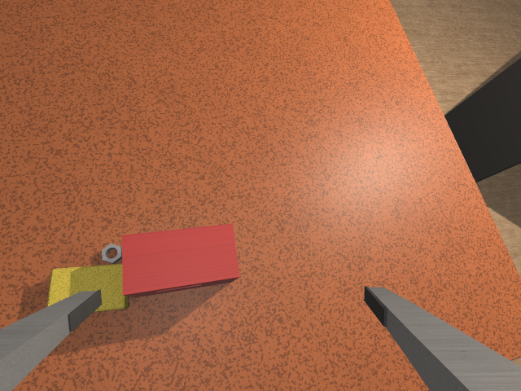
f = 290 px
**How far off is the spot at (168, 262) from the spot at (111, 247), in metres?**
0.119

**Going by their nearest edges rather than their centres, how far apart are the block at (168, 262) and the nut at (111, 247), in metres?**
0.016

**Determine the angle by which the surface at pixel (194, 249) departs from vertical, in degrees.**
90

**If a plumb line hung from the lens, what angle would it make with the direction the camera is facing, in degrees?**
25

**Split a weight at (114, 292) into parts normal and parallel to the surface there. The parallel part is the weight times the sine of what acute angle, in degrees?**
0

